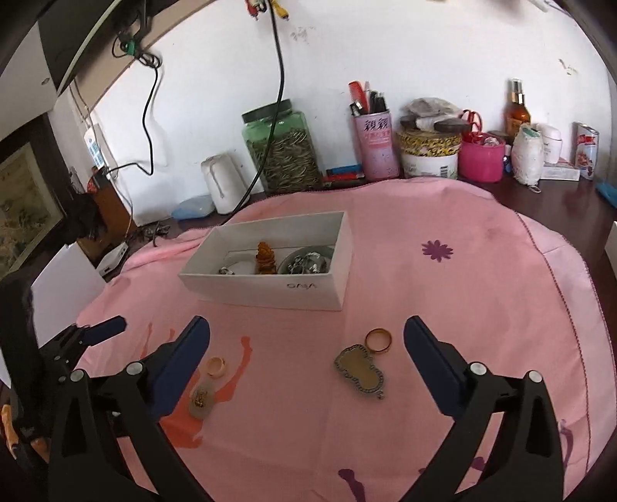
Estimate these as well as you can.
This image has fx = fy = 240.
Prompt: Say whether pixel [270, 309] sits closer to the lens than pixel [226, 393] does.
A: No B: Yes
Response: A

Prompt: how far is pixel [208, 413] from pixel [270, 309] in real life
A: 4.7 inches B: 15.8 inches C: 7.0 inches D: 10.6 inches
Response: A

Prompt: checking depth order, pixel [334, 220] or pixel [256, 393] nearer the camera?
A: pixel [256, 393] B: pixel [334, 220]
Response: A

